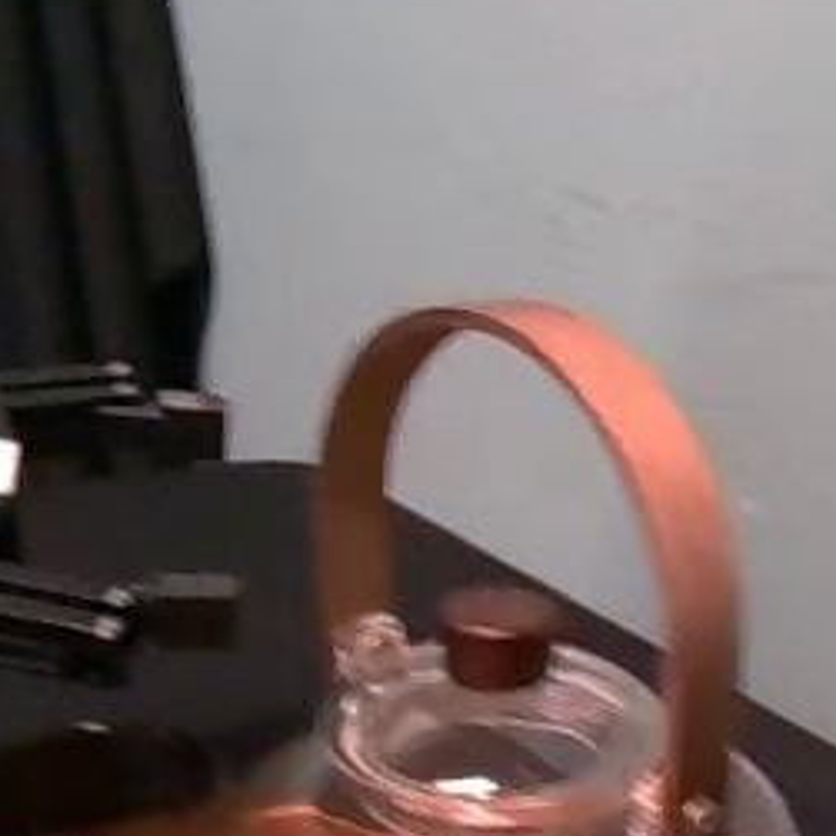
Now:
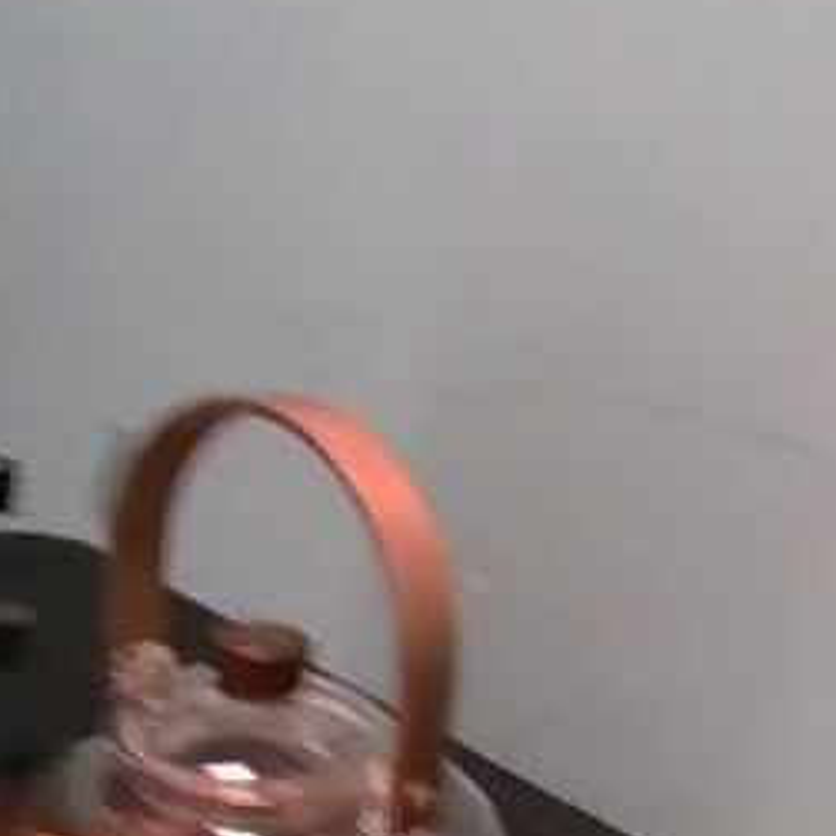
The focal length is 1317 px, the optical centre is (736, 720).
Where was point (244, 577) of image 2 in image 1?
[494, 504]
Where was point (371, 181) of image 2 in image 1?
[612, 42]
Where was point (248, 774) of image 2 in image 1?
[486, 785]
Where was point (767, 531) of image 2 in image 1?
out of view
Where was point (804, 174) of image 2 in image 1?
out of view
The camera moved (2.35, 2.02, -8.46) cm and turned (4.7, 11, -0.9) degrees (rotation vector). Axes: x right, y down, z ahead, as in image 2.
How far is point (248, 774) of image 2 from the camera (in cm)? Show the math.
In image 1: (486, 785)
Lens distortion: small
Without the rotation = (486, 785) rotated by (-4.7, -11, 0.9) degrees = (205, 895)
Disparity in y = 895 - 774 = 121 px
Pixels from centre = 895 - 720 = 175 px
Depth = (focal length · move down - pixels from centre · move ahead) / disparity = (1317 · 2.02 - 175 · (-8.46)) / 121 = (2660.34 - (-1480.5)) / 121 = 4140.84 / 121 = 34.2 cm
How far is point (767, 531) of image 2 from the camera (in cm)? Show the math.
In image 1: out of view, so can't triangulate
Depth ≈ 51.6 cm
